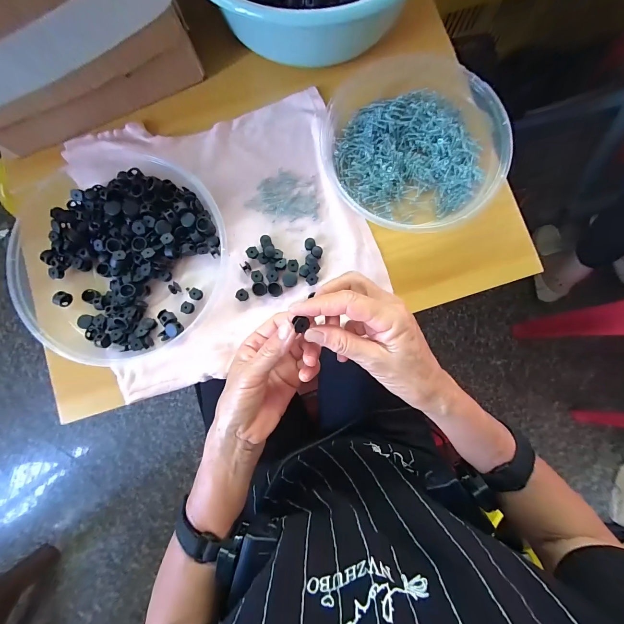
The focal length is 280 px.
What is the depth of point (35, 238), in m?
0.305
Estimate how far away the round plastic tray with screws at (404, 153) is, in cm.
32.6
